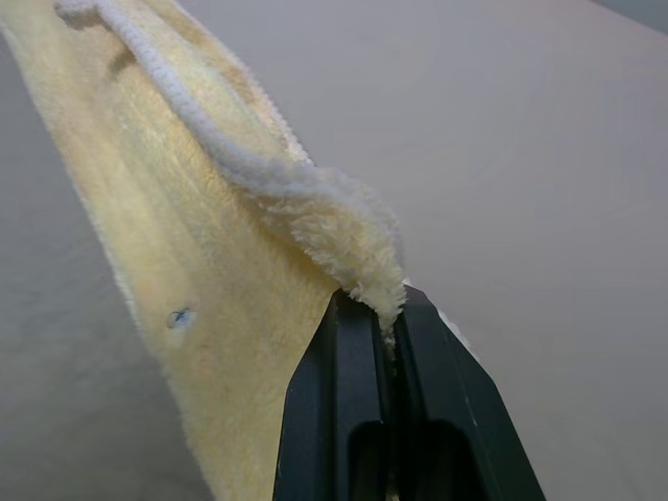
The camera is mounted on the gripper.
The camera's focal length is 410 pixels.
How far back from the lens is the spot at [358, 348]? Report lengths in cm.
6.7 centimeters

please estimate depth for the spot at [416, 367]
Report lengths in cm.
6.4 centimeters

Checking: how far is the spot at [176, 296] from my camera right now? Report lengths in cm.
14.9 centimeters

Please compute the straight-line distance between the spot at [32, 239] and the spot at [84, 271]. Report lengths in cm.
3.2 centimeters

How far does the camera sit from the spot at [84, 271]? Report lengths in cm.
17.5 centimeters

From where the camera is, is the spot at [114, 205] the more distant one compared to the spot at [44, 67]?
Nope

